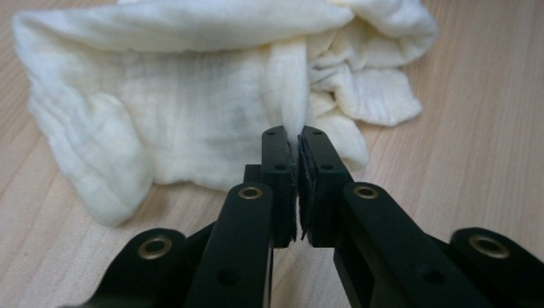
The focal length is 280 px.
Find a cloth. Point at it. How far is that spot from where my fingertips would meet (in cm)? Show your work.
Where the fingertips would meet: pixel (296, 158), depth: about 11.2 cm
Cloth: pixel (193, 122), depth: about 11.7 cm
Ahead = object depth - fingertip depth = 11.7 - 11.2 = 0.5 cm
Right of the fingertips: about -4.3 cm
Down from the fingertips: about -1.5 cm
Total distance = sqrt(ahead^2 + right^2 + down^2) = sqrt(0.5^2 + (-4.3)^2 + (-1.5)^2) = 4.6 cm
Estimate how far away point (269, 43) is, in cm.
11.3
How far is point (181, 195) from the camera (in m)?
0.12
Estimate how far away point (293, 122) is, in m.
0.11
